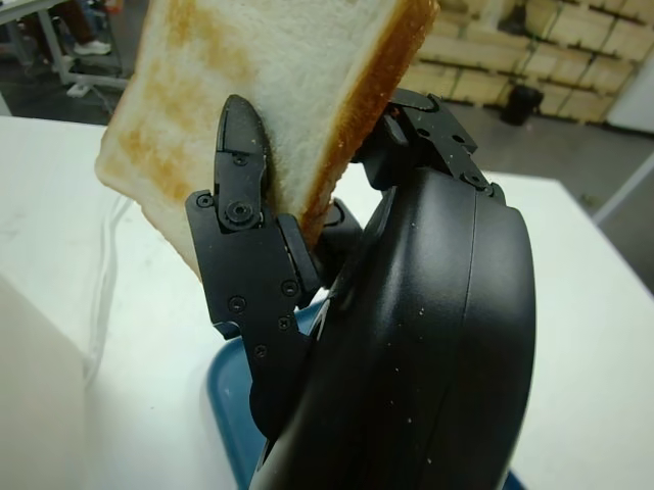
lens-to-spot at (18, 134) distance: 41.1 cm
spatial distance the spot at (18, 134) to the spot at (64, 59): 221.6 cm
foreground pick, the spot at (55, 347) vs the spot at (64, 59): The spot at (55, 347)
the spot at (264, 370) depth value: 6.8 cm
